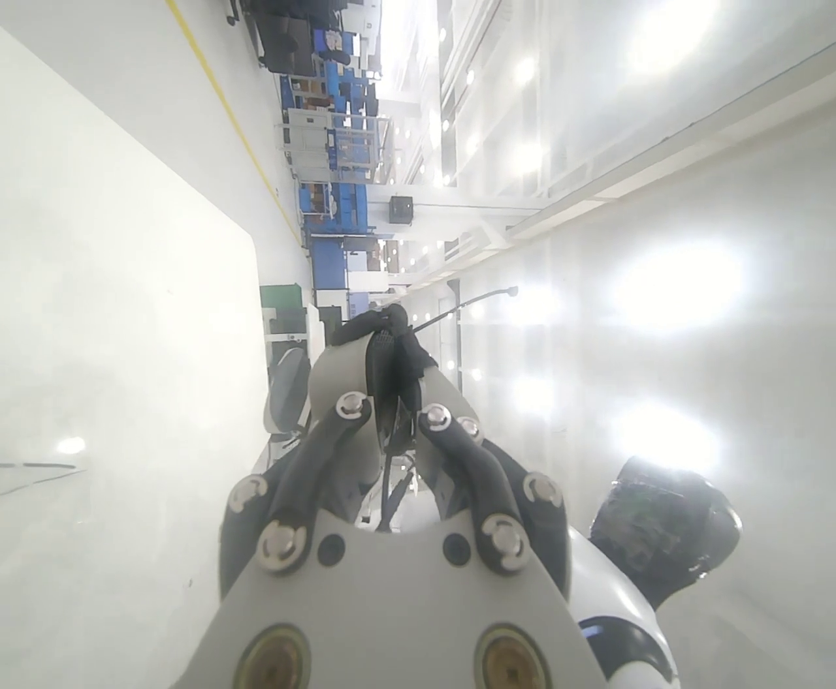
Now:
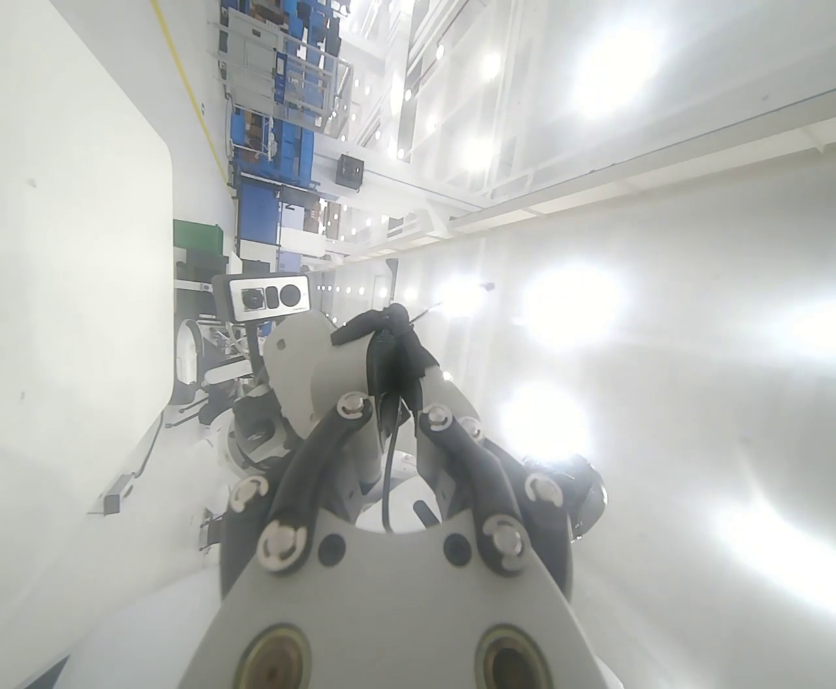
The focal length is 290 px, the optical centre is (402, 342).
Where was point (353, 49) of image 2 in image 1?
[390, 104]
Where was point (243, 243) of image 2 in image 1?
[318, 293]
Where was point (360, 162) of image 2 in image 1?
[409, 198]
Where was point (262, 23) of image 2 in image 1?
[314, 111]
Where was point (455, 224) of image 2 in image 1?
[513, 232]
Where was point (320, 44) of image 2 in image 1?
[361, 110]
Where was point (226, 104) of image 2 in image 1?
[294, 183]
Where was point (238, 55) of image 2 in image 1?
[298, 143]
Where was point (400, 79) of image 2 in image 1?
[436, 114]
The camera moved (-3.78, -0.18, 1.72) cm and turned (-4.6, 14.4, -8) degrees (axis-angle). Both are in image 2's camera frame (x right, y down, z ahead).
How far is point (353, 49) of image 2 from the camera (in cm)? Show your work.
Match in image 1: (390, 104)
Lens distortion: small
Without the rotation = (390, 104) rotated by (4.6, -14.4, 8) degrees = (350, 50)
Disparity in x = 350 - 353 = -3 px, too small to triangulate
Depth by eye ≈ 515.5 cm
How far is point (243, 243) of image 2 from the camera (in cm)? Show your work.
Match in image 1: (318, 293)
Lens distortion: small
Without the rotation = (318, 293) rotated by (4.6, -14.4, 8) degrees = (239, 243)
Disparity in x = 239 - 243 = -4 px, too small to triangulate
Depth by eye ≈ 515.0 cm
